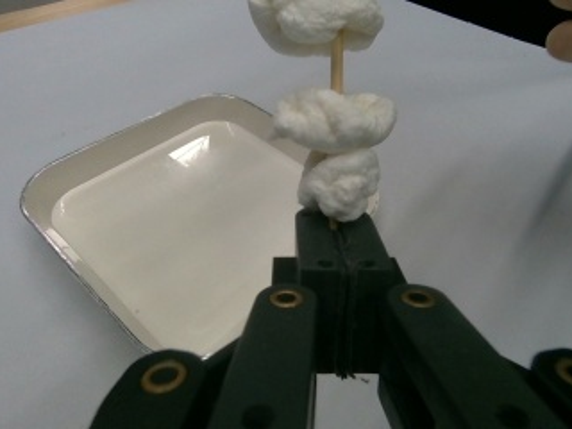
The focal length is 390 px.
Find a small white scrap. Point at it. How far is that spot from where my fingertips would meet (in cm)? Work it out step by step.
Where the fingertips would meet: at (322, 240), depth ≈ 11.4 cm
Small white scrap: at (299, 24), depth ≈ 9.5 cm
Ahead = object depth - fingertip depth = 9.5 - 11.4 = -1.9 cm
Right of the fingertips ≈ -0.7 cm
Down from the fingertips ≈ -5.4 cm
Total distance = √(ahead² + right² + down²) = √((-1.9)² + (-0.7)² + (-5.4)²) = 5.8 cm
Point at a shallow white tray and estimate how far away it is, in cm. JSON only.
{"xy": [165, 208], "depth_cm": 22.1}
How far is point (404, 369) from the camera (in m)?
0.07
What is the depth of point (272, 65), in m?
0.34
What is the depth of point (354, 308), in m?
0.08
